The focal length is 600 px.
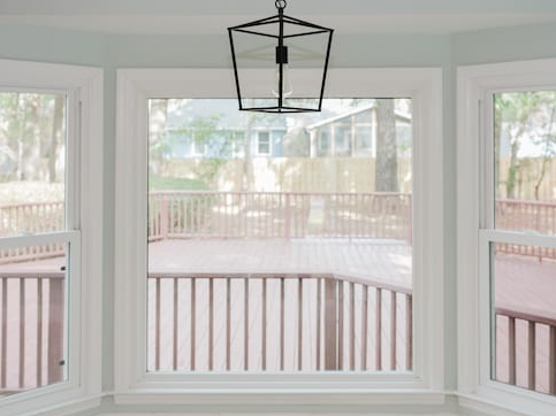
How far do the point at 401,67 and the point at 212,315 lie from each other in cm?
166

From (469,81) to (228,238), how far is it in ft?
4.93

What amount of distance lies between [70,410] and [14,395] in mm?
281

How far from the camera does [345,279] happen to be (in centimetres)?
330

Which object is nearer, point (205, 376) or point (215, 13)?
point (215, 13)

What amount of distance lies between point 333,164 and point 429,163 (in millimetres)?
518

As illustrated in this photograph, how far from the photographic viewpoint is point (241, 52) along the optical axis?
307cm

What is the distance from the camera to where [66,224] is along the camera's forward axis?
3.10 meters

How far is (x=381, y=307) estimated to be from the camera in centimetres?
328

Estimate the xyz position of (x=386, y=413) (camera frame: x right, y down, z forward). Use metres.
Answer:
(0.57, 1.08, 3.16)

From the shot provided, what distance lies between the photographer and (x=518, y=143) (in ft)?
9.84

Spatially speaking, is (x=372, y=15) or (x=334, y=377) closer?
(x=372, y=15)

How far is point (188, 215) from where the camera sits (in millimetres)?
3302

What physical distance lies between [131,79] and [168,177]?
0.55 meters

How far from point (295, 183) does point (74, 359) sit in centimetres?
147

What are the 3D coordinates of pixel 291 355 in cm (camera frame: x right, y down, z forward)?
(8, 81, 329)

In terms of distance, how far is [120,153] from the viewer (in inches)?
122

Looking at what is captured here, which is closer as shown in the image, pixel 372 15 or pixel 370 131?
pixel 372 15

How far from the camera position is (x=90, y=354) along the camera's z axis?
3.10 meters

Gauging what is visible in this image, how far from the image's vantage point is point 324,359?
129 inches

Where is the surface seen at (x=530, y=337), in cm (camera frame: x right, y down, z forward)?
(125, 64, 299)
